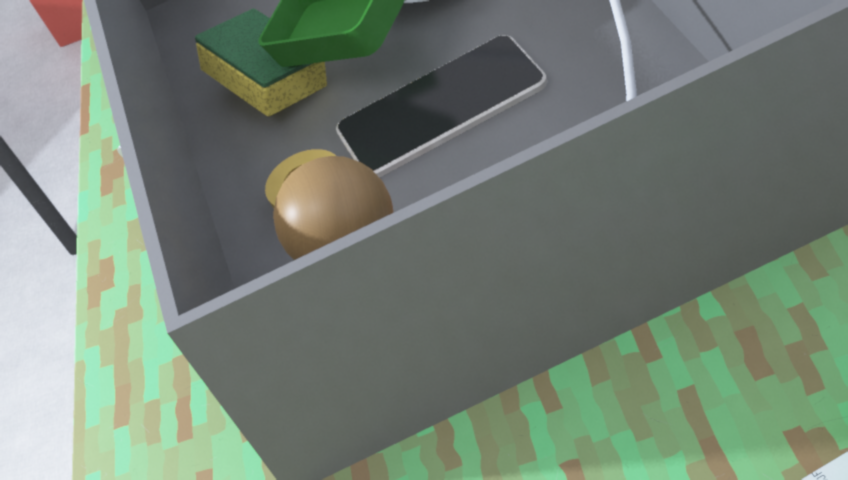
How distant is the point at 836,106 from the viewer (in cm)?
67.9

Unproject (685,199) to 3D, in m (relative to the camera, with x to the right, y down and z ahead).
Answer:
(0.149, -0.023, 0.688)

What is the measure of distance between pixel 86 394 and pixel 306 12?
0.35 metres

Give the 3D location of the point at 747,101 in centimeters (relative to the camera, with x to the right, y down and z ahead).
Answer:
(17.6, -7.5, 65.3)

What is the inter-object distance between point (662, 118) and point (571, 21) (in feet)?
1.10

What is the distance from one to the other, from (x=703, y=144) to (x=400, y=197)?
28.0 centimetres

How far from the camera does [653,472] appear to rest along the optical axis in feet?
2.23

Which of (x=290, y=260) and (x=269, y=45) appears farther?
(x=269, y=45)

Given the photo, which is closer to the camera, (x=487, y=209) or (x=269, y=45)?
(x=487, y=209)

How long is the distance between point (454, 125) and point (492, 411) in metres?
0.26

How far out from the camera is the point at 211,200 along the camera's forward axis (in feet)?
3.10

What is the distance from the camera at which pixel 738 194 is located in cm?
70.0

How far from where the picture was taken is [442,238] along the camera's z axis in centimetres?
64.4

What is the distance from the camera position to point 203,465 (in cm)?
77.8

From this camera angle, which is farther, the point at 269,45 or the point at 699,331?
the point at 269,45

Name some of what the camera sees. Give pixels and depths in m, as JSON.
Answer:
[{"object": "ball", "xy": [327, 203], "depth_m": 0.690}, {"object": "phone", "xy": [441, 105], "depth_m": 0.925}]

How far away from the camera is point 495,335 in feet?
2.33

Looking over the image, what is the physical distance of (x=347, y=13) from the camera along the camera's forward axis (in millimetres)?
941
